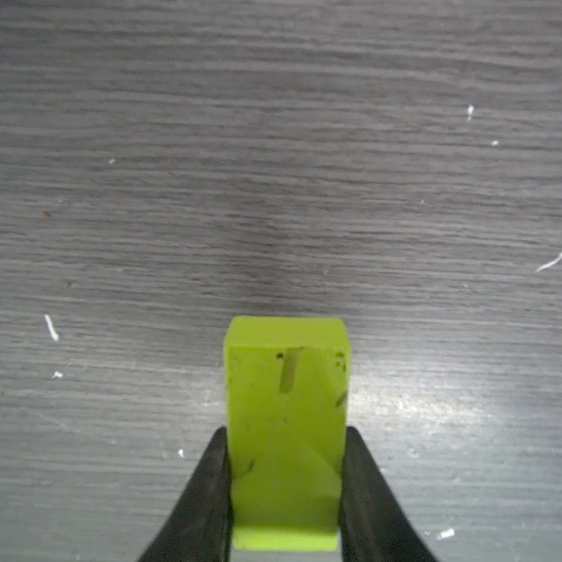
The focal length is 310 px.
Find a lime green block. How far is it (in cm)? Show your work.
Position in the image: (288, 358)
Edges: (227, 433), (345, 434)
Apparent size = √((345 - 227)² + (434 - 433)²) = 118 px
Actual size ≈ 2.8 cm
Depth = focal length × actual size / apparent size = 310 × 2.8 / 118 = 7.4 cm
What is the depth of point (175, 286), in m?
0.110
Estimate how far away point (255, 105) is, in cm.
9.8
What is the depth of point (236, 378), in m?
0.071
